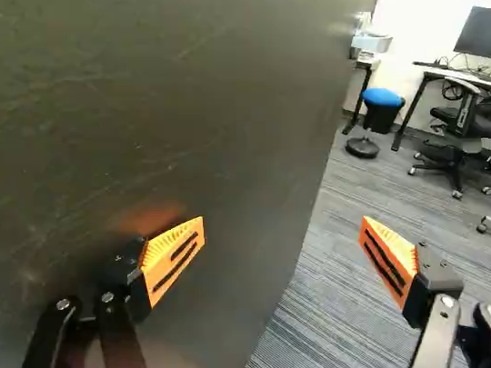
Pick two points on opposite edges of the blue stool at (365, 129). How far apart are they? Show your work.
Actual size ≈ 60.4 cm
Edge pixels: (353, 153), (387, 89)
Size in pixels = √((387 - 353)² + (153 - 89)²) = 72 px
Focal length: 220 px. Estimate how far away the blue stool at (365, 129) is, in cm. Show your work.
Distance from the camera = focal length · actual size / size in pixels = 220 · 60.4 / 72 = 184.6 cm
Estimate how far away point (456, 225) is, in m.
1.444
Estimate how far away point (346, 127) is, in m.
2.545
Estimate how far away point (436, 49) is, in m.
2.125
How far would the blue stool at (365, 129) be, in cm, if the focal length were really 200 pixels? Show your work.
Distance from the camera = focal length · actual size / size in pixels = 200 · 60.4 / 72 = 167.8 cm
